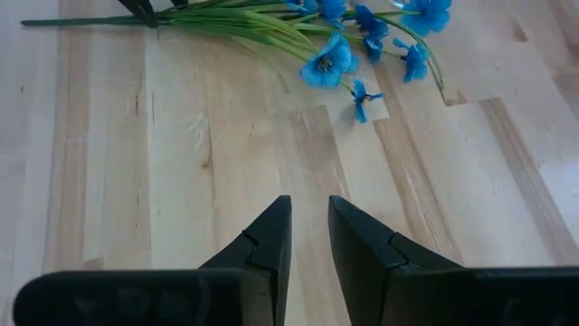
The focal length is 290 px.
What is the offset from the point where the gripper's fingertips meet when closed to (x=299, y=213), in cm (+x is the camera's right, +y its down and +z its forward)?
(-0.3, 1.6, 8.5)

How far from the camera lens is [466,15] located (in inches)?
9.64

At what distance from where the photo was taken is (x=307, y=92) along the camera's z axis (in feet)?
0.734

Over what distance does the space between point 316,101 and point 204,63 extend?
94 mm

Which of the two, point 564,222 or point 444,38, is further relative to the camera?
point 444,38

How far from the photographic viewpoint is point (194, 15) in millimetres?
239

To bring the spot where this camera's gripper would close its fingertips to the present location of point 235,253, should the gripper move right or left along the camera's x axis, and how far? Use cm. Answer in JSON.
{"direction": "left", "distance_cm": 2.2}

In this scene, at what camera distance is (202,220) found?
19.3 cm

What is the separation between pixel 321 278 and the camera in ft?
0.591

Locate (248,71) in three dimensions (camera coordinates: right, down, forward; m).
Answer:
(-0.031, -0.071, 0.231)

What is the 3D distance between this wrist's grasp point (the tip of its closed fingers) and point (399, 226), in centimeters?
10.4

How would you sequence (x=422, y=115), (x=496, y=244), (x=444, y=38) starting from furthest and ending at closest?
(x=444, y=38) > (x=422, y=115) > (x=496, y=244)

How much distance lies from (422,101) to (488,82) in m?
0.056

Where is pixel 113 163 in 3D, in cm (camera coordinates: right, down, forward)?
(-12.4, 0.2, 20.8)

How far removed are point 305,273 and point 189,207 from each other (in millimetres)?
87

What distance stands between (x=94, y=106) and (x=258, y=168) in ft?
0.451

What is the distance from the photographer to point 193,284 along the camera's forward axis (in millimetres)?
34

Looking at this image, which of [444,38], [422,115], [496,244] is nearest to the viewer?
[496,244]

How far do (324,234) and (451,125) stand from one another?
12.3cm

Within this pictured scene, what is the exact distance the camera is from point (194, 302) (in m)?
0.035

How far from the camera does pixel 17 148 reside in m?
0.213

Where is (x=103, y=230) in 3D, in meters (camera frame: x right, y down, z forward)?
(-0.122, 0.046, 0.192)

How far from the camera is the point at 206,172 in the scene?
20.4 centimetres

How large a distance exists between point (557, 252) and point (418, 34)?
18.0cm

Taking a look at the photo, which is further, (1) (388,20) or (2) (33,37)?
(2) (33,37)

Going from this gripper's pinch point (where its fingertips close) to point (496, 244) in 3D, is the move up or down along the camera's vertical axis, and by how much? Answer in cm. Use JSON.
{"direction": "down", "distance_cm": 3.4}
